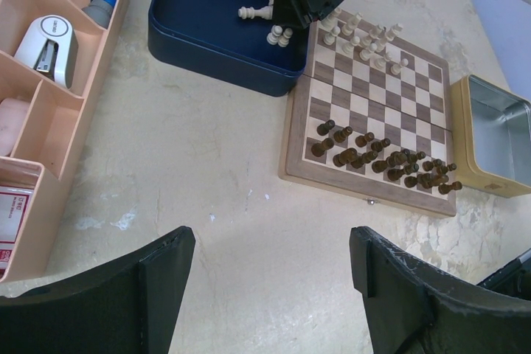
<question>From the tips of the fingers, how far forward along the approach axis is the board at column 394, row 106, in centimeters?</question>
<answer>About 32.9cm</answer>
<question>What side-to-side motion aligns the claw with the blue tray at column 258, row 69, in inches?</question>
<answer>Left by 1.3in</answer>
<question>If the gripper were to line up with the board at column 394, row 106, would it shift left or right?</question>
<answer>Right</answer>
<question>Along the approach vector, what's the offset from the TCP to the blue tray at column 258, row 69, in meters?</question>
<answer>About 0.268m</answer>
